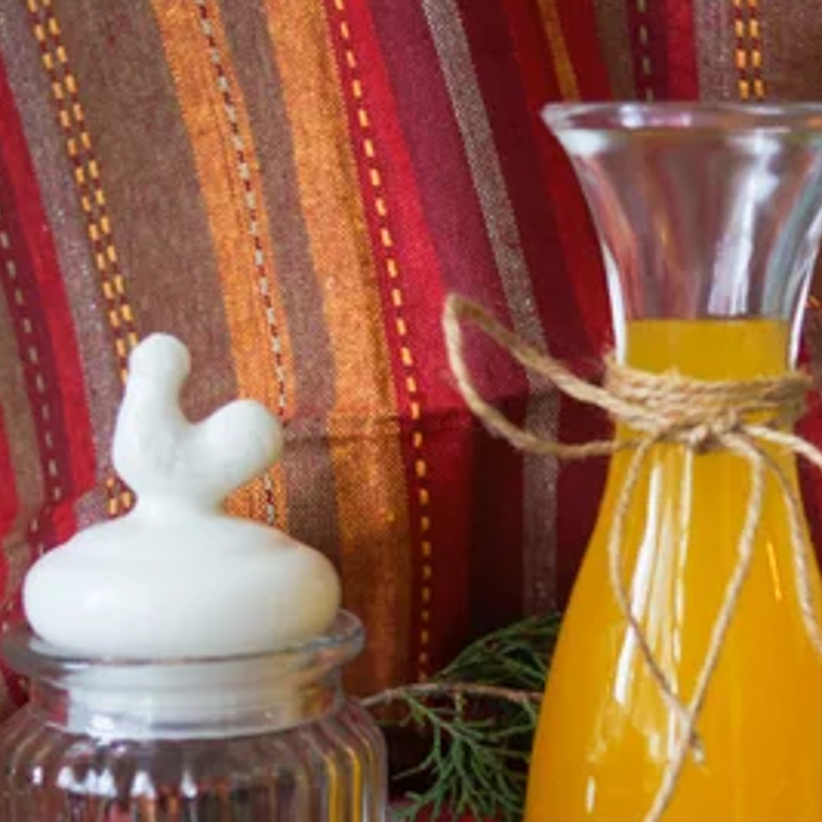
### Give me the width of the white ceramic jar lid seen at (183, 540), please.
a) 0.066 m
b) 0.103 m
a

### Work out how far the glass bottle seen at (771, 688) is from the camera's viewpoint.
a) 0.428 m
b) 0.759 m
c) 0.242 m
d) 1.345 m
b

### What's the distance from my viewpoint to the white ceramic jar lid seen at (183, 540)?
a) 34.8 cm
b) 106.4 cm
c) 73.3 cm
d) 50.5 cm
c

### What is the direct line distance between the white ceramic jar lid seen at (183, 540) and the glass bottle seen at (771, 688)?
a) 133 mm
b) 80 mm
a

